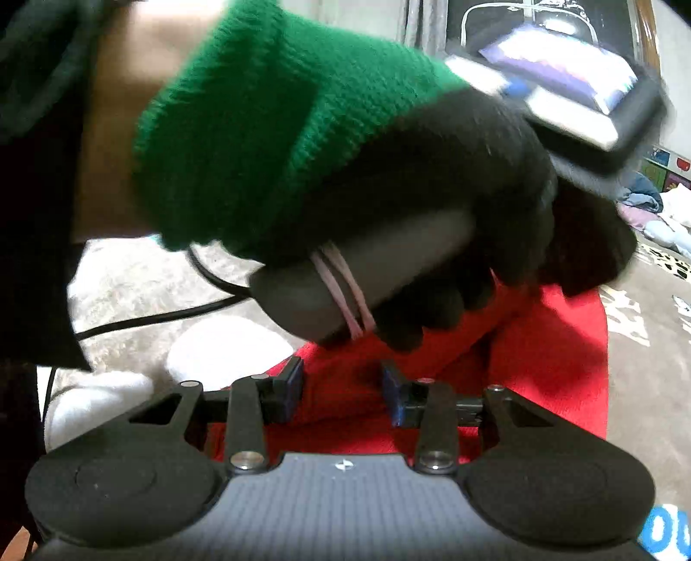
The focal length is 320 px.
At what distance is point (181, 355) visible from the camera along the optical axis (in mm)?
178

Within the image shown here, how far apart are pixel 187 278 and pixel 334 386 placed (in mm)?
186

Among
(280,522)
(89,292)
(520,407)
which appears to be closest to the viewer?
(280,522)

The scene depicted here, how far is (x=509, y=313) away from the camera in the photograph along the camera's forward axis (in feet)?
0.60

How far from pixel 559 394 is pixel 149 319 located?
0.27 m

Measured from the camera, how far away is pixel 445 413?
0.245 feet

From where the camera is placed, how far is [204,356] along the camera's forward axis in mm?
179

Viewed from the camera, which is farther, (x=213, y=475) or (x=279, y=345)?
(x=279, y=345)

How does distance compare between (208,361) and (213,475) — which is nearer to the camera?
(213,475)

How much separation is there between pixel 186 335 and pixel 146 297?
0.238ft

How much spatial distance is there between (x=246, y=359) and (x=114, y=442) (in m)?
0.13

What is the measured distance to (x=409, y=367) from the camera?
15.5 cm

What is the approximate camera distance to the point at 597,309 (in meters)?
0.21

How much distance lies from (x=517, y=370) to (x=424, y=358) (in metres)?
0.06

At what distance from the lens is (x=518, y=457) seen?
0.05m

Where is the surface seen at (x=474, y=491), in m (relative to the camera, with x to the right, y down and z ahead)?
(0.023, 0.034, 0.045)

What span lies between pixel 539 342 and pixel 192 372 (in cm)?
20.5

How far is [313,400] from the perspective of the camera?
132mm

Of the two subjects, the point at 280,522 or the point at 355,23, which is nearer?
the point at 280,522

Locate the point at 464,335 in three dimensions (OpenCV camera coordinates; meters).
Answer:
(0.067, 0.023, 0.165)

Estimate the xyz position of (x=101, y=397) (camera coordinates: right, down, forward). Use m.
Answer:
(-0.137, 0.060, 0.140)

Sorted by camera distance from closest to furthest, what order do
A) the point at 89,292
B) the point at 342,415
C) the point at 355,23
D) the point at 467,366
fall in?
1. the point at 342,415
2. the point at 467,366
3. the point at 89,292
4. the point at 355,23

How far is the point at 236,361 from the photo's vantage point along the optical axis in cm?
17.7
